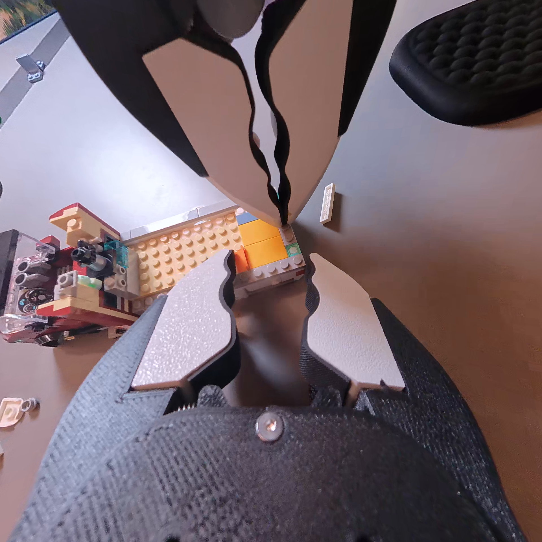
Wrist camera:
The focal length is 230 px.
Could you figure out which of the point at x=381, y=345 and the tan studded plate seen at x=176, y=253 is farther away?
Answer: The tan studded plate seen at x=176, y=253.
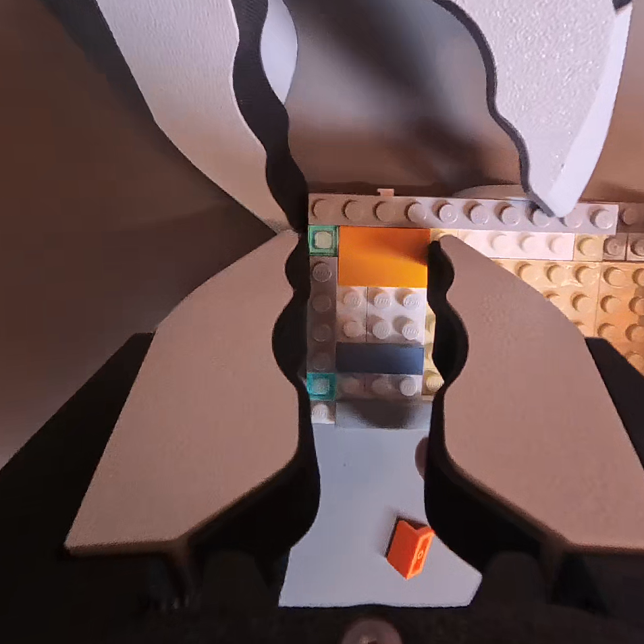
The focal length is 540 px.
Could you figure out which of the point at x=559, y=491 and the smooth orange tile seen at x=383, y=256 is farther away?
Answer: The smooth orange tile seen at x=383, y=256.
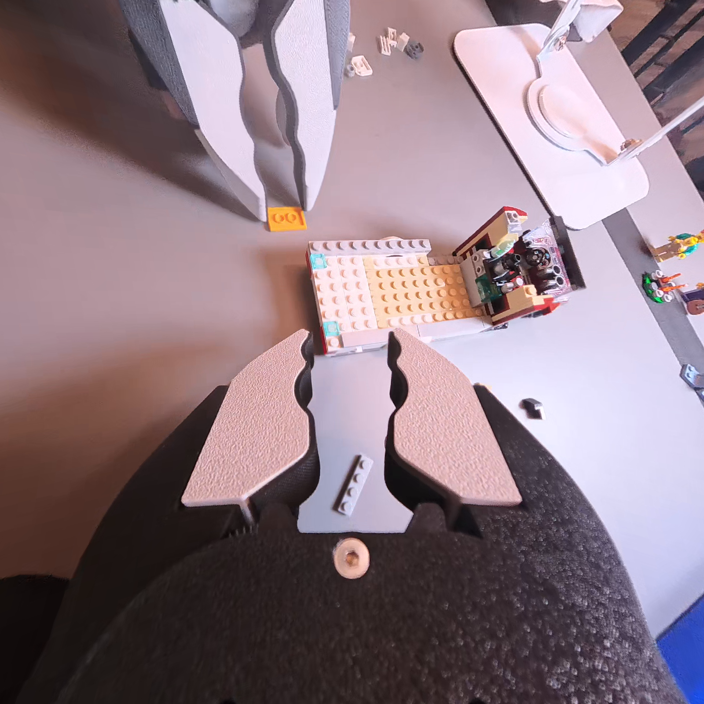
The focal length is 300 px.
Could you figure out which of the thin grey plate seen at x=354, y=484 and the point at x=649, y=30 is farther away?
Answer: The point at x=649, y=30.
